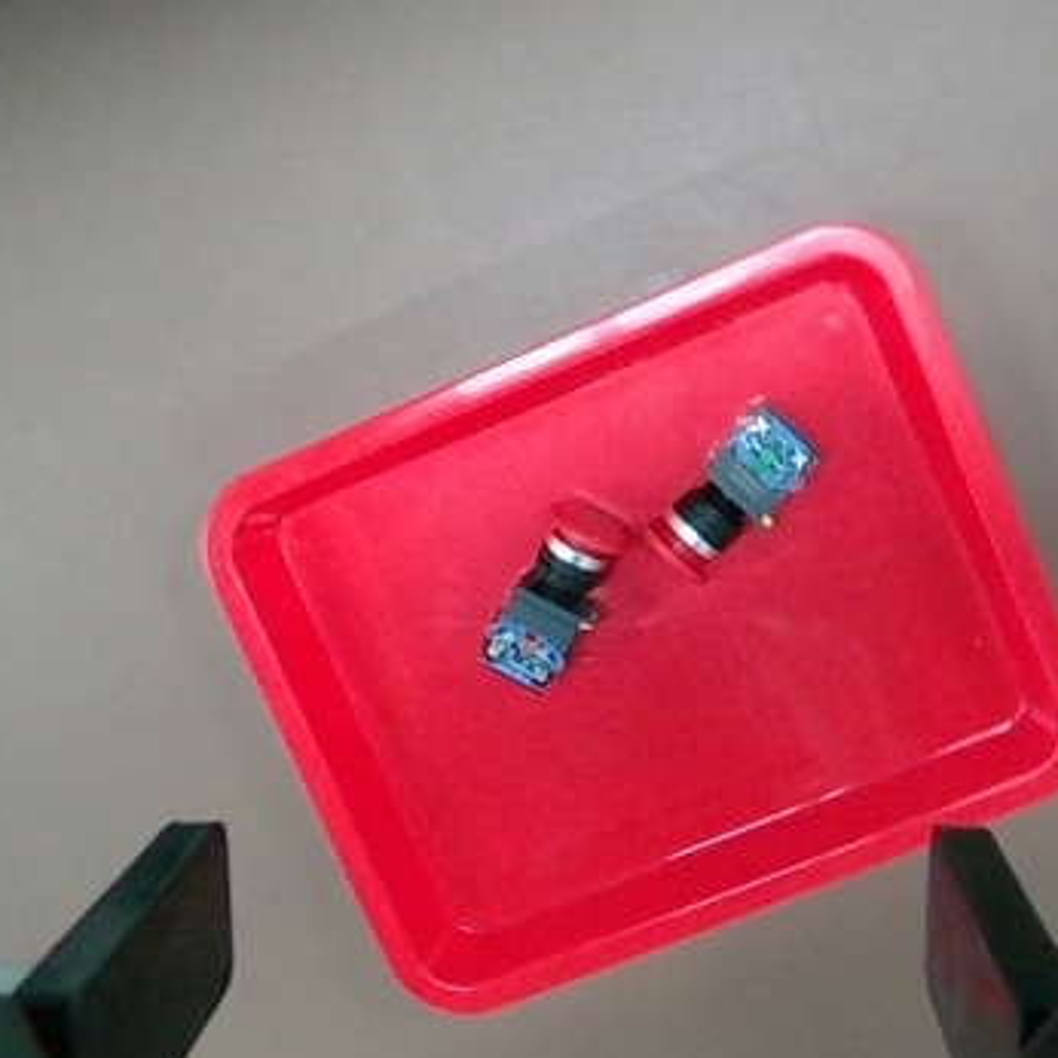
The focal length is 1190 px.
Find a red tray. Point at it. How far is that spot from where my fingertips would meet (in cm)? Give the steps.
Where the fingertips would meet: pixel (583, 852), depth ~ 16.4 cm
Red tray: pixel (759, 729), depth ~ 53.3 cm
Forward = object depth - fingertip depth = 53.3 - 16.4 = 36.9 cm
Right of the fingertips ~ 5.6 cm
Down from the fingertips ~ 8.4 cm
Straight-line distance = sqrt(forward**2 + right**2 + down**2) = sqrt(36.9**2 + 5.6**2 + 8.4**2) = 38.3 cm
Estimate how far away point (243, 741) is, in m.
0.546
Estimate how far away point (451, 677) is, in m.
0.538
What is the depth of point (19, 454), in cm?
53.9
